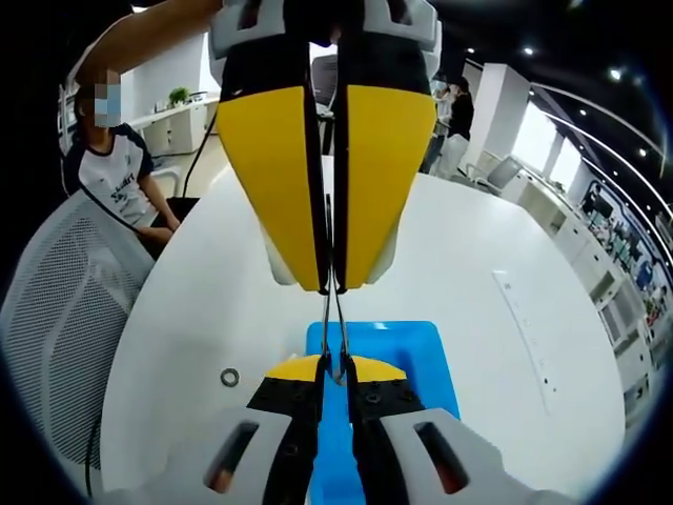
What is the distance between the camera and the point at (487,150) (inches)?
108.7
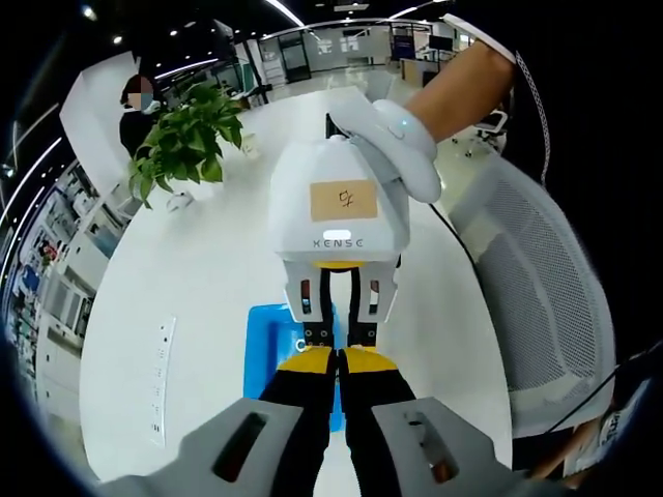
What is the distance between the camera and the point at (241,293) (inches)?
14.3
